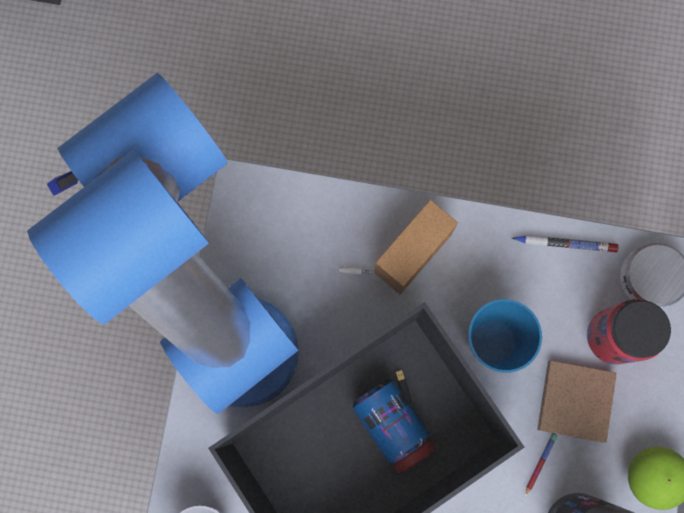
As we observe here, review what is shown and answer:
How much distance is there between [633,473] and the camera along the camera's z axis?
121.6 centimetres

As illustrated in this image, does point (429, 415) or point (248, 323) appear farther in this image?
point (429, 415)

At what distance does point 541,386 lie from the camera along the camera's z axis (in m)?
1.283

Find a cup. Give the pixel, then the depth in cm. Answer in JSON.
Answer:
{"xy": [505, 336], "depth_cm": 129.0}

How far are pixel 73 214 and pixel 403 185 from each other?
1339mm

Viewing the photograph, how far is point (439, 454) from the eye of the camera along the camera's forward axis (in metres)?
1.269

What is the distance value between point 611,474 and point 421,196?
1.452 feet

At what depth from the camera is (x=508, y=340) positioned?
1.289 metres

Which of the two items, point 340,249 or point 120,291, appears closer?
point 120,291

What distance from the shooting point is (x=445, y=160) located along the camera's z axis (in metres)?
2.130

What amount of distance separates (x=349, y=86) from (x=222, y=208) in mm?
906

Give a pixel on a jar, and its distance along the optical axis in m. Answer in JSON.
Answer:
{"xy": [628, 332], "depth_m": 1.162}

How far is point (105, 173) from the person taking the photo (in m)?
0.864

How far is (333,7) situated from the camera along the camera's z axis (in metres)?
2.187

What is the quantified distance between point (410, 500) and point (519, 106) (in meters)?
1.136

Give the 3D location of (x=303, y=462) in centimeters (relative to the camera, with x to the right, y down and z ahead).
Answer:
(-5.1, 26.8, 127.1)

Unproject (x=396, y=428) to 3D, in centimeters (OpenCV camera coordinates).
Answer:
(6.7, 21.4, 121.2)

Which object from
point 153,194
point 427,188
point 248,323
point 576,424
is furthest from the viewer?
point 427,188

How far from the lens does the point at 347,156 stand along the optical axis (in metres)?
2.135

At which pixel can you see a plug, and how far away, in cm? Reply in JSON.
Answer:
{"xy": [403, 386], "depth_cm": 127.3}
